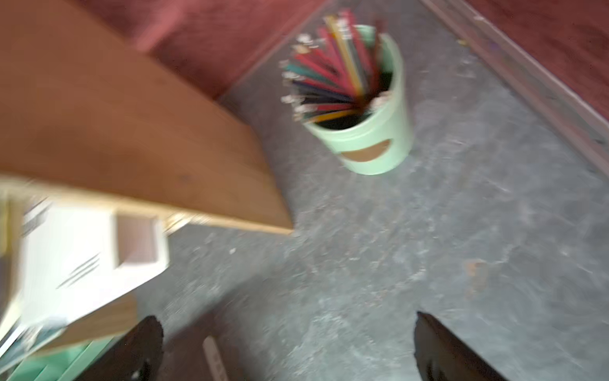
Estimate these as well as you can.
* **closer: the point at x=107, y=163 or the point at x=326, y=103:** The point at x=107, y=163
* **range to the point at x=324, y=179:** 0.411 meters
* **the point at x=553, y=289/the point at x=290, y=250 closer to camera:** The point at x=553, y=289
